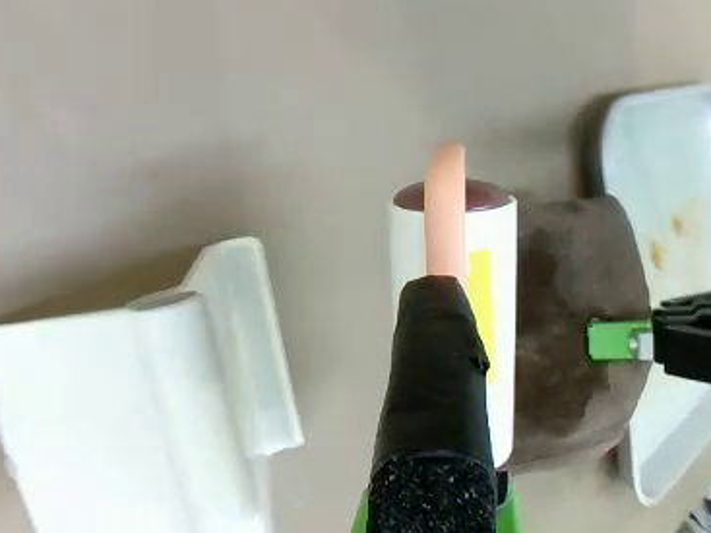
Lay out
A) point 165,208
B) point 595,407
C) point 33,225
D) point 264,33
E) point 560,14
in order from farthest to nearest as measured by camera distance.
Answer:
point 560,14, point 595,407, point 264,33, point 165,208, point 33,225

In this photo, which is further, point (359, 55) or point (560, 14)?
point (560, 14)

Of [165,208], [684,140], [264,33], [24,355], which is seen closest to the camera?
[24,355]

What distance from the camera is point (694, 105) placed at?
2.105 ft

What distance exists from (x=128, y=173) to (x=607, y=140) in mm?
350

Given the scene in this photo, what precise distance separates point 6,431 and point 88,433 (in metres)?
0.043

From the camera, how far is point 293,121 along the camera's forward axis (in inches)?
13.70

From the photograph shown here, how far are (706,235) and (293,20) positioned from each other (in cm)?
52.8

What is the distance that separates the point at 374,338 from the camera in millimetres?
389

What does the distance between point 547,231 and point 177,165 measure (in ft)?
0.643

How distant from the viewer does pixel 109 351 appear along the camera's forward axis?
0.233m

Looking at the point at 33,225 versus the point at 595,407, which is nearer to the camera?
the point at 33,225

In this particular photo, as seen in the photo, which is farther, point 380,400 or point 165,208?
point 380,400

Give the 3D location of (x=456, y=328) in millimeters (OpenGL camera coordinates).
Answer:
(22, -13, -149)

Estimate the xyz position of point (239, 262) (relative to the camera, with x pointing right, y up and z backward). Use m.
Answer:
(-0.053, 0.002, -0.314)

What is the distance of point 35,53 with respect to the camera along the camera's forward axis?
264mm

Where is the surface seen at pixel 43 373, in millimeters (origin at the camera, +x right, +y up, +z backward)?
(-117, -38, -243)

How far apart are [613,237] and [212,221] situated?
21.5cm

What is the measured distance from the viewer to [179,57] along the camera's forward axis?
306mm

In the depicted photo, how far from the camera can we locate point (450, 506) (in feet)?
0.332

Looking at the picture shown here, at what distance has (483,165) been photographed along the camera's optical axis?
442 mm

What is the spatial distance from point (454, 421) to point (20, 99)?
0.768 feet

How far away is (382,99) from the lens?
1.263 ft
